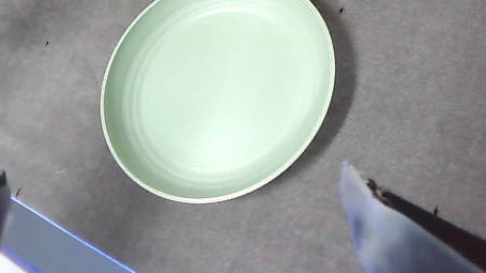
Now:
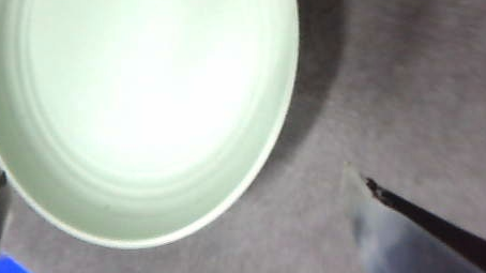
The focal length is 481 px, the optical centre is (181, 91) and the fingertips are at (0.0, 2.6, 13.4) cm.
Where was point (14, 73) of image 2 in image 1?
[129, 107]
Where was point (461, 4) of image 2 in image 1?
[420, 68]
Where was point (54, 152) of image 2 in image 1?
[148, 156]
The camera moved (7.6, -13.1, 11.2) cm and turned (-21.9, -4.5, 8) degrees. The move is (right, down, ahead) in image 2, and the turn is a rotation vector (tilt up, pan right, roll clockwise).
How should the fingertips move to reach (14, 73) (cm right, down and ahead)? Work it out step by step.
Same point in image 1: (129, 107)
Lens distortion: small
Without the rotation = (129, 107) rotated by (21.9, 4.5, -8) degrees = (155, -78)
Shift in y = -78 - 73 = -151 px
Pixels from centre = -78 - 91 = -169 px
Depth = (focal length * move down - pixels from centre * move ahead) / shift = (481 * (-13.1) - (-169) * 11.2) / (-151) = (-6301.1 - (-1892.8)) / (-151) = -4408.3 / (-151) = 29.2 cm
Right of the camera = (x - centre x) * depth / focal length = (14 - 181) * 29.2 / 481 = -10.1 cm
Down from the camera = (y - centre y) * depth / focal length = (73 - 91) * 29.2 / 481 = -1.1 cm
Offset = (right, down, depth) - fingertips = (-10.1, -1.1, 29.2) - (0.0, 2.6, 13.4) = (-10.1, -3.7, 15.8) cm
Is that point where the fingertips would close? no
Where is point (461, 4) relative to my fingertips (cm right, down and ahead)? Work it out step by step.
Same point in image 1: (420, 68)
Lens distortion: small
Without the rotation = (420, 68) rotated by (21.9, 4.5, -8) degrees = (481, -179)
Shift in y = -179 - 4 = -183 px
Pixels from centre = -179 - 91 = -270 px
Depth = (focal length * move down - pixels from centre * move ahead) / shift = (481 * (-13.1) - (-270) * 11.2) / (-183) = (-6301.1 - (-3024)) / (-183) = -3277.1 / (-183) = 17.9 cm
Right of the camera = (x - centre x) * depth / focal length = (461 - 181) * 17.9 / 481 = 10.4 cm
Down from the camera = (y - centre y) * depth / focal length = (4 - 91) * 17.9 / 481 = -3.2 cm
Offset = (right, down, depth) - fingertips = (10.4, -3.2, 17.9) - (0.0, 2.6, 13.4) = (10.4, -5.8, 4.5) cm
Is that point where the fingertips would close? no
